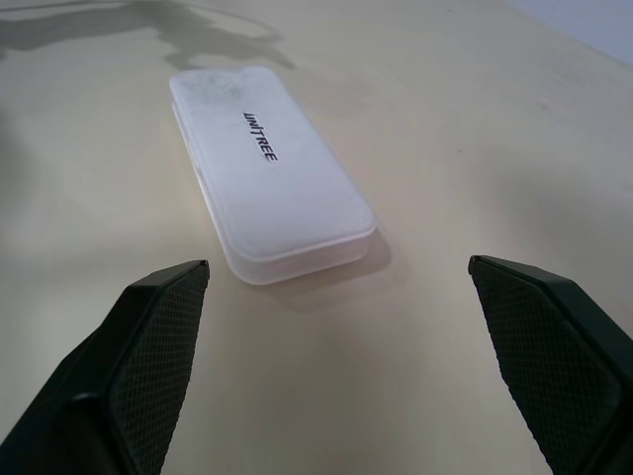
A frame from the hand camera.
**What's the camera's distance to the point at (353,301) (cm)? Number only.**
19.6

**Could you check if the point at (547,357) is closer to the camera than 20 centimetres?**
Yes.

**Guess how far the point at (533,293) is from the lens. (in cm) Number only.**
7.4

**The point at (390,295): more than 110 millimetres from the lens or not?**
Yes.

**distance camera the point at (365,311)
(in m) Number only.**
0.192

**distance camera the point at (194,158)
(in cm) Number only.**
23.2

